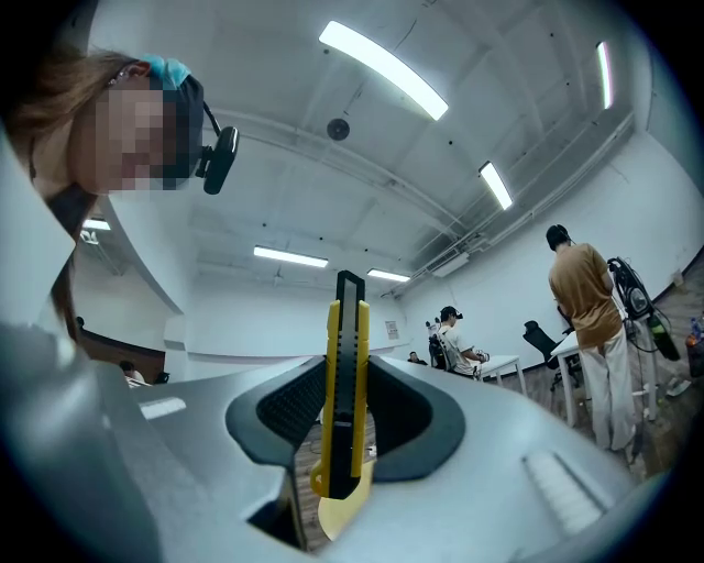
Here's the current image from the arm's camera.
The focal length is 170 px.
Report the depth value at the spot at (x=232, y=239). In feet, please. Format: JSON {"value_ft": 8.0}
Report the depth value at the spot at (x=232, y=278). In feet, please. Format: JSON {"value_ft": 9.6}
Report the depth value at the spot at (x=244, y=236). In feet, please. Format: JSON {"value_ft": 8.2}
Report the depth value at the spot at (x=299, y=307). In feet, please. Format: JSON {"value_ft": 11.0}
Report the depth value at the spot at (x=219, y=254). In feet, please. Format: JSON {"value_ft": 8.6}
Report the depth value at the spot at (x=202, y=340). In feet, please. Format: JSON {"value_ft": 7.2}
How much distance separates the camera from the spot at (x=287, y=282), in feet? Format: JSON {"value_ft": 11.2}
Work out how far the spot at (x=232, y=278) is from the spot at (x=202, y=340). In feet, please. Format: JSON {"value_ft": 4.2}
